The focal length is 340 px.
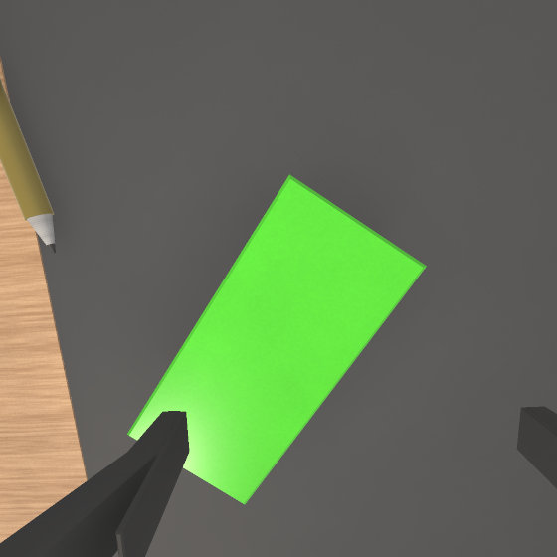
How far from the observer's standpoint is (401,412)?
138 mm

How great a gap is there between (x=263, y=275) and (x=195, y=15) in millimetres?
93

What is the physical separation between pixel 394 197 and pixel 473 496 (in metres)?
0.128

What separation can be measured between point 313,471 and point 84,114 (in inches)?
6.51

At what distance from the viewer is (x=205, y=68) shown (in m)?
0.118

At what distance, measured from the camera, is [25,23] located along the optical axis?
0.119 metres

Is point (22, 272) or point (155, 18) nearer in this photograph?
point (155, 18)

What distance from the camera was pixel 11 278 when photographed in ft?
0.448

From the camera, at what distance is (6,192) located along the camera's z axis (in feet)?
0.426

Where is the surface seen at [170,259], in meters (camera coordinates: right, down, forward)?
(-0.041, -0.007, 0.132)

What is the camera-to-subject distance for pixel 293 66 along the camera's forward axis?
0.116 meters

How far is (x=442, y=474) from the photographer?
0.468ft

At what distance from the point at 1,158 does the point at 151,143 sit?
0.050 meters

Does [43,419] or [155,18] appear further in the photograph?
[43,419]

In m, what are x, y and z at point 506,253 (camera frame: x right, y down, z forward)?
(0.082, -0.009, 0.124)

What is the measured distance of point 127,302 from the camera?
0.447 ft
